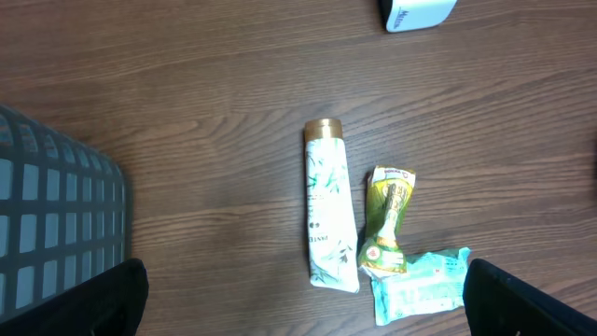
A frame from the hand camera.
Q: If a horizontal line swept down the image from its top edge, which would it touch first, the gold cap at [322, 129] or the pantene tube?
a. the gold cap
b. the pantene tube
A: a
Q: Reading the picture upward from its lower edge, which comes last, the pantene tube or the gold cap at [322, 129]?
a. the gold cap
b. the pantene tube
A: a
